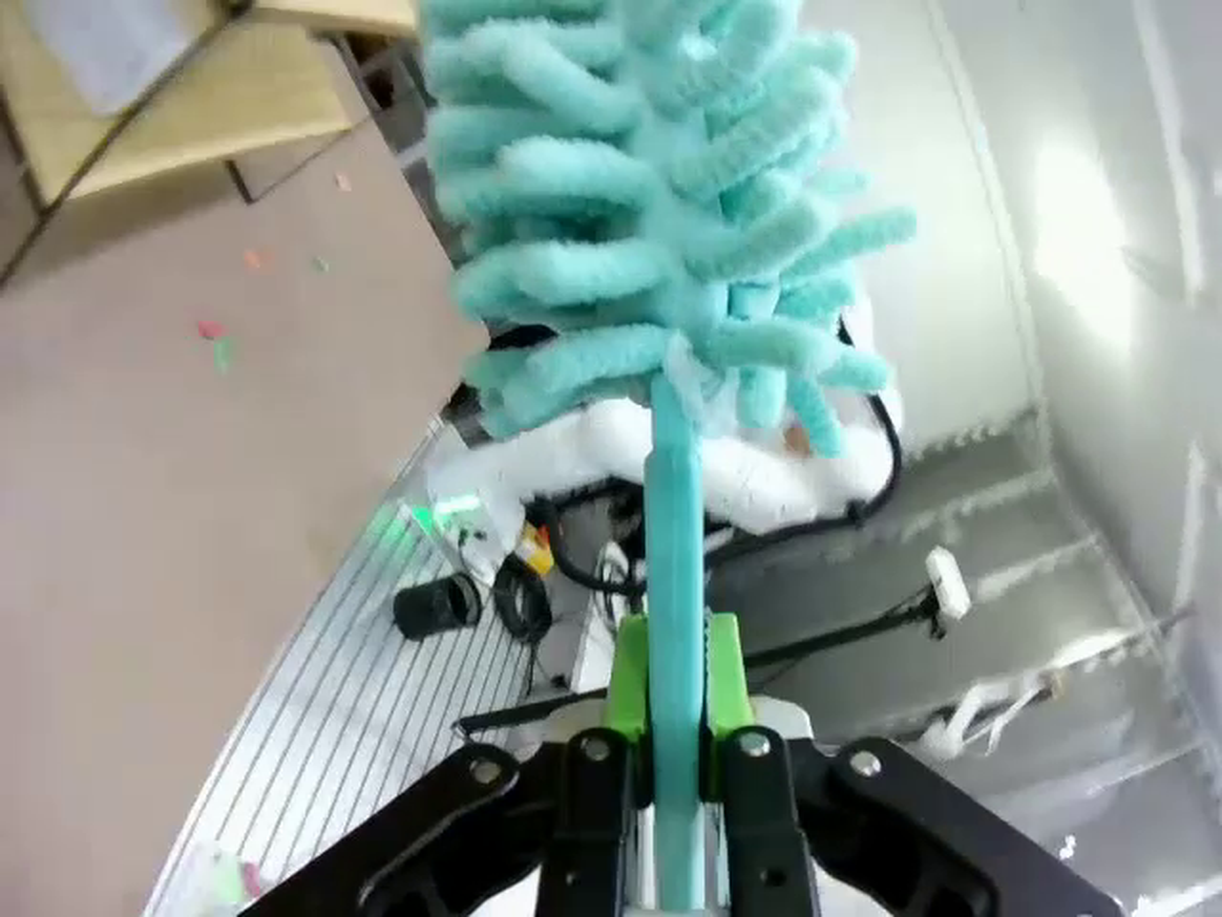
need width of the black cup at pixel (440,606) approximately 2.6 inches
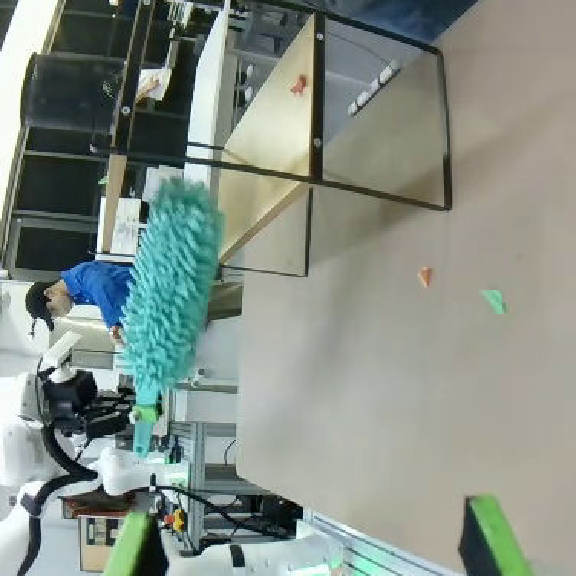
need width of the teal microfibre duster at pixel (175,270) approximately 3.9 inches
